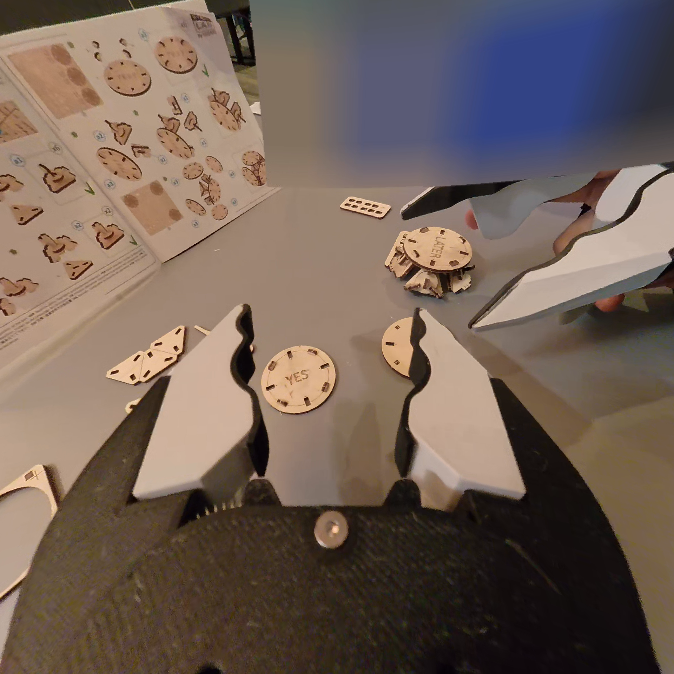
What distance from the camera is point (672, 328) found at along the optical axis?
0.657ft

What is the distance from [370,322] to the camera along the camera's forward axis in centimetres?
22.6

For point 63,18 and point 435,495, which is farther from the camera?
point 63,18

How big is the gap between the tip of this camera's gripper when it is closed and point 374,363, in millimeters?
68

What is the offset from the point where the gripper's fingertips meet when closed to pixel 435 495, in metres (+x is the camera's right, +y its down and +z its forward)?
(0.024, 0.053, -0.084)

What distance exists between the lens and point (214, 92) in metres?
0.287

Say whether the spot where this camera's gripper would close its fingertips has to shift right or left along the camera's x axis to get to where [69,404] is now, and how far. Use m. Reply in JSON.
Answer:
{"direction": "left", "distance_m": 0.194}

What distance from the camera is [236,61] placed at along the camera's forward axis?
3670mm

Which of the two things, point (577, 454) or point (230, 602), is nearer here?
point (230, 602)

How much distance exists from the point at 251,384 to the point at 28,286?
0.194m

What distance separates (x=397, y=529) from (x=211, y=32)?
410 mm

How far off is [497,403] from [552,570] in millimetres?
39

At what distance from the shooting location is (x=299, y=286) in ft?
0.844

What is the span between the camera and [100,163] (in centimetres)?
24.0

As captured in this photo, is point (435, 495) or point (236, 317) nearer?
point (435, 495)

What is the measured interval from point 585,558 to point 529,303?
0.281 feet

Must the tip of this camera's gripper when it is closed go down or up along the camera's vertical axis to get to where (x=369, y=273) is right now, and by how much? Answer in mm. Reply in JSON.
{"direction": "up", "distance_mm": 44}

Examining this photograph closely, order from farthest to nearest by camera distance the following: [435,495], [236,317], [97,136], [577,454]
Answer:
[97,136] > [577,454] > [236,317] > [435,495]

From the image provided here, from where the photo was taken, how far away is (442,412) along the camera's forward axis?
7.8 centimetres

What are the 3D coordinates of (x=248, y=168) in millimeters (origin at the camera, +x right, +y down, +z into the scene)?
(-103, -195, 327)

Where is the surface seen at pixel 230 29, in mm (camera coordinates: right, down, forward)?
(-1300, -3767, 3462)

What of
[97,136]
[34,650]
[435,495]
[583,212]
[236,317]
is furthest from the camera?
[97,136]

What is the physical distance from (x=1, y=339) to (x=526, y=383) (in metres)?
0.380

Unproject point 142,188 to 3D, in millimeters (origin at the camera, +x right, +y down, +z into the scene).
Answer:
(-181, -138, 263)

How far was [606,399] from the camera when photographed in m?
0.176

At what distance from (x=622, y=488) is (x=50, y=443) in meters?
0.344

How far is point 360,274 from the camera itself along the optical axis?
25.9cm
